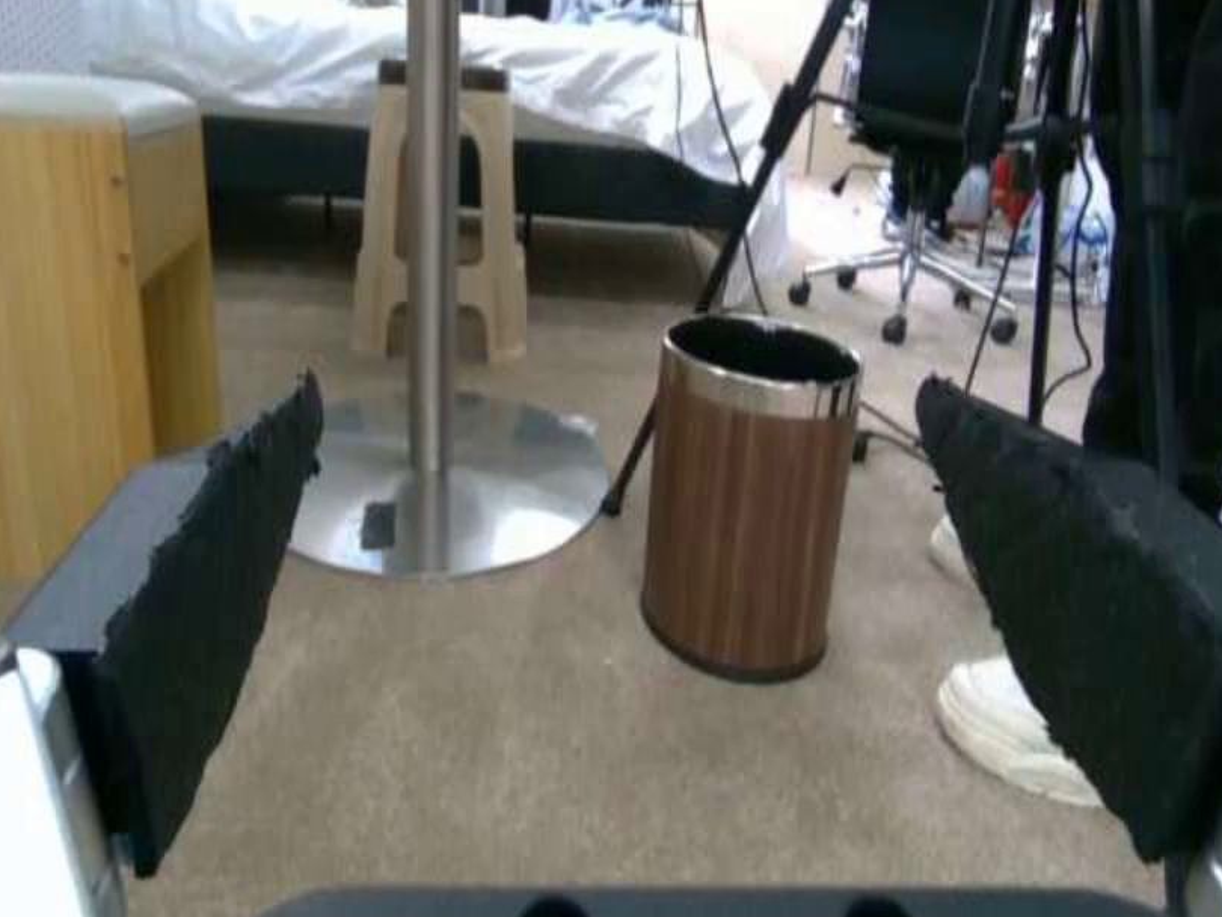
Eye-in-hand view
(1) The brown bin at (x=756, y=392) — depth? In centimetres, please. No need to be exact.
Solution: Approximately 70 centimetres.
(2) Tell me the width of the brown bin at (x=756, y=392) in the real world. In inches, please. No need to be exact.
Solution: I'd estimate 8 inches.
